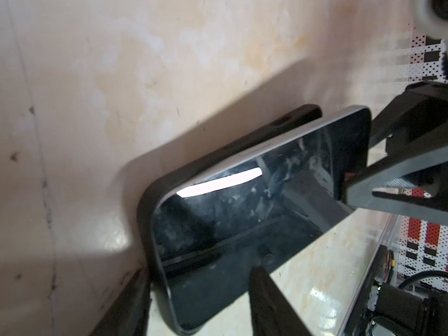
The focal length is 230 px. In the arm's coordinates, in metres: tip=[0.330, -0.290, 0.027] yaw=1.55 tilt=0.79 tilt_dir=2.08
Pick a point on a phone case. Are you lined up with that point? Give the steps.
Phone case: at (145, 224)
Where the gripper would land if it went straight down: (190, 277)
Gap right in the image: about -0.019 m
Gap up in the image: about 0.026 m
Image right, in the arm's axes = (cos(yaw), sin(yaw)) = (cos(1.55), sin(1.55)) = (0.021, 1.000)
Image up, in the arm's axes = (-sin(yaw), cos(yaw)) = (-1.000, 0.021)
Move = gap right * image right + gap up * image up = -0.019 * (0.021, 1.000) + 0.026 * (-1.000, 0.021) = (-0.026, -0.018) m
Target = tip + move = (0.330, -0.290) + (-0.026, -0.018) = (0.304, -0.308) m
Distance to move = sqrt((-0.026)^2 + (-0.018)^2) = 0.032 m
Lined up (within 0.02 m)? 0.032 >= 0.02, so no
